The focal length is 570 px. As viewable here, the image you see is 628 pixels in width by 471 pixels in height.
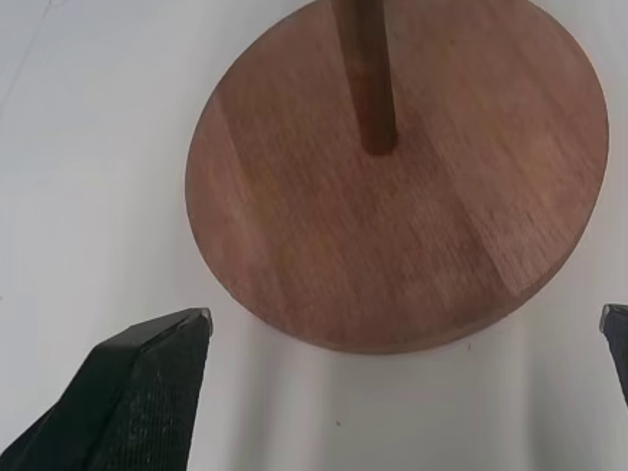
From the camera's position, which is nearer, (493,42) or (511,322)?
(511,322)

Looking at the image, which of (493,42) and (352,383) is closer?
(352,383)

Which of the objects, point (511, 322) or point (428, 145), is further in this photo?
point (428, 145)

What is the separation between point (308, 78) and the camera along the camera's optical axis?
0.212 meters

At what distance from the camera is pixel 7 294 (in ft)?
0.749

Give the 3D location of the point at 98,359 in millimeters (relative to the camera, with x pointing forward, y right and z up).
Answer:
(75, -28, -16)

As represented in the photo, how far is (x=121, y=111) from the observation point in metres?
0.252

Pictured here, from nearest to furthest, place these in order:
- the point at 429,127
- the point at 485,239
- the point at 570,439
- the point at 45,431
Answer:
the point at 45,431
the point at 570,439
the point at 485,239
the point at 429,127

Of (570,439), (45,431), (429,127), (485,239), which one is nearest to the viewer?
(45,431)

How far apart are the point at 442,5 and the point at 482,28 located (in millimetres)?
19

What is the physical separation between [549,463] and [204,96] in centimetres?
18.6

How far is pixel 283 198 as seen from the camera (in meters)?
0.194

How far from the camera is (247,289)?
0.185 meters

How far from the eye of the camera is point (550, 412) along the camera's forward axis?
0.150 meters

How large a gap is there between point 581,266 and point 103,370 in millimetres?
140

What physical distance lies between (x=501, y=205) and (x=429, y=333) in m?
0.044

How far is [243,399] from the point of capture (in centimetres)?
18.0

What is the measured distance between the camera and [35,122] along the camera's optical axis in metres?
0.267

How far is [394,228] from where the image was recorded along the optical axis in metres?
0.176

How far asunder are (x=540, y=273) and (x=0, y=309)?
19.7 centimetres

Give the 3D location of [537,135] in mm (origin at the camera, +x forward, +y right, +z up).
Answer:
(175, 70, 31)

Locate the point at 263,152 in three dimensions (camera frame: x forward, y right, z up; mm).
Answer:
(204, -17, 29)

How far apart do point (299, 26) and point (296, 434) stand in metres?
0.150
